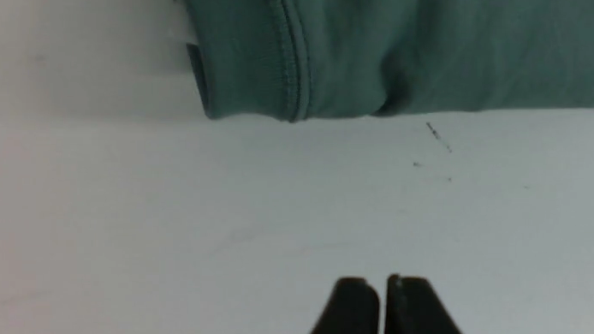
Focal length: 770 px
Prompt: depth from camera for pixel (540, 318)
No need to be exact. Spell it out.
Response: Twelve inches

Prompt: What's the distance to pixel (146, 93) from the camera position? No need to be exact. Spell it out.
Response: Ten inches

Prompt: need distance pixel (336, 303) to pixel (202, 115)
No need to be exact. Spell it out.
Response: Six inches

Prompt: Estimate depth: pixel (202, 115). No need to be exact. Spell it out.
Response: Ten inches

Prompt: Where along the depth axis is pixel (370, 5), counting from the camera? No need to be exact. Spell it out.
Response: Nine inches

